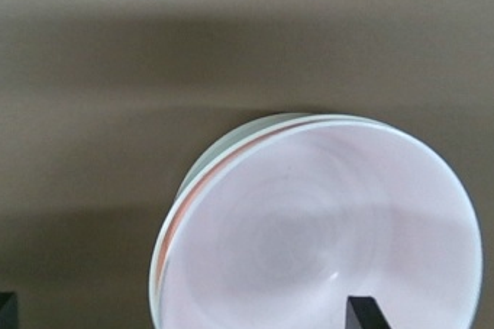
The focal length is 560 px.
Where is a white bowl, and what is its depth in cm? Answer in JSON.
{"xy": [306, 212], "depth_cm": 24.3}
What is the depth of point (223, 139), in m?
0.235
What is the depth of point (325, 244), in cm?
24.9
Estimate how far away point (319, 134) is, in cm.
23.0
